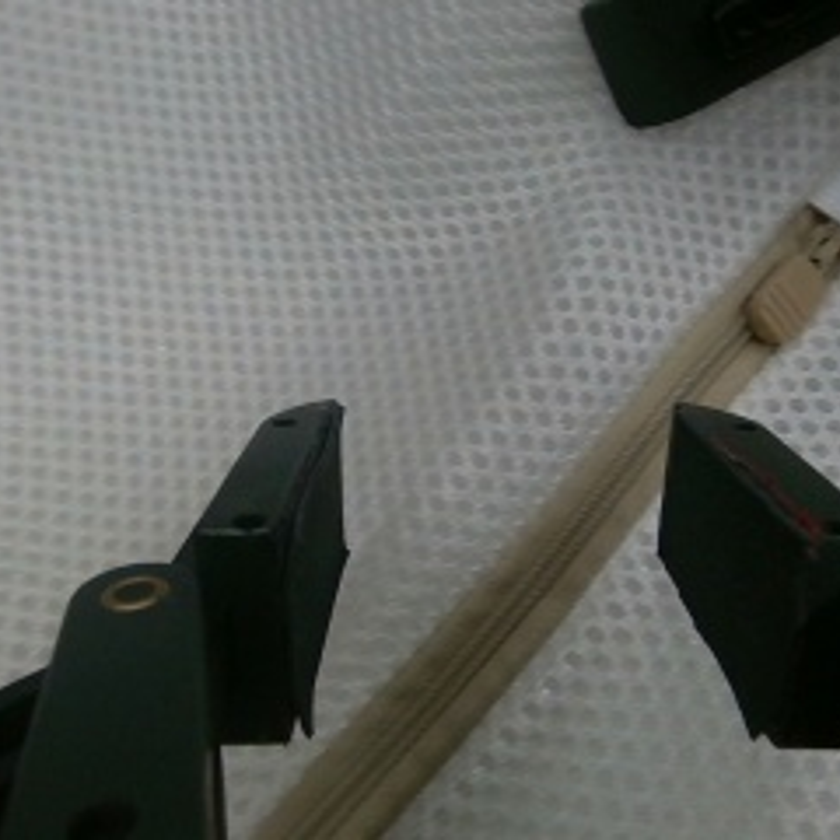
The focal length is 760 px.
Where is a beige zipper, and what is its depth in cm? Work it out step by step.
Location: (526, 596)
Endpoints: (579, 458), (642, 513)
Size in pixels = √((642 - 579)² + (513 - 458)²) = 84 px
Real size ≈ 1.3 cm
Distance = focal length · real size / size in pixels = 760 · 1.3 / 84 = 11.8 cm
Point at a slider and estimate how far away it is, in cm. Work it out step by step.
Location: (782, 306)
Endpoints: (768, 278), (810, 320)
Size in pixels = √((810 - 768)² + (320 - 278)²) = 59 px
Real size ≈ 1.1 cm
Distance = focal length · real size / size in pixels = 760 · 1.1 / 59 = 14.2 cm
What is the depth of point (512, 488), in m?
0.136
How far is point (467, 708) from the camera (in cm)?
12.3
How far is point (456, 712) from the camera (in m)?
0.123
